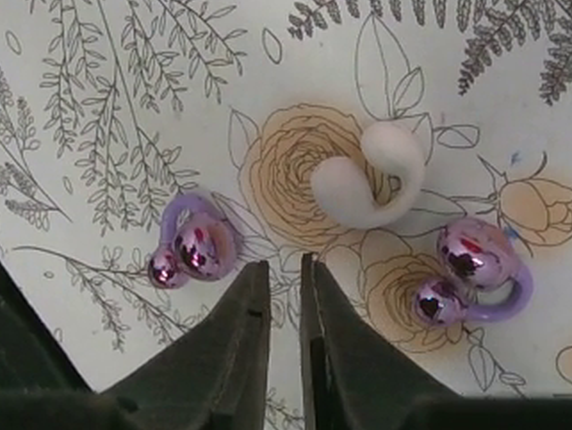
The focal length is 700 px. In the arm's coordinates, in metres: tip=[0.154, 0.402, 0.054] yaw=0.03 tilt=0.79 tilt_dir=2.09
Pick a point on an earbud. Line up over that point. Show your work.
Earbud: pixel (339, 184)
Spot straight below the gripper: (349, 236)
Error right in the image ≈ 0.000 m
Error up in the image ≈ 0.015 m
Image right, in the arm's axes = (cos(yaw), sin(yaw)) = (cos(0.03), sin(0.03)) = (1.000, 0.030)
Image up, in the arm's axes = (-sin(yaw), cos(yaw)) = (-0.030, 1.000)
Move = error right × image right + error up × image up = 0.000 × (1.000, 0.030) + 0.015 × (-0.030, 1.000) = (0.000, 0.015) m
Target = tip + move = (0.154, 0.402) + (0.000, 0.015) = (0.154, 0.417) m
Length of the move = √(0.000² + 0.015²) = 0.015 m
Lined up before the move (within 0.02 m)? 0.015 < 0.02, so yes
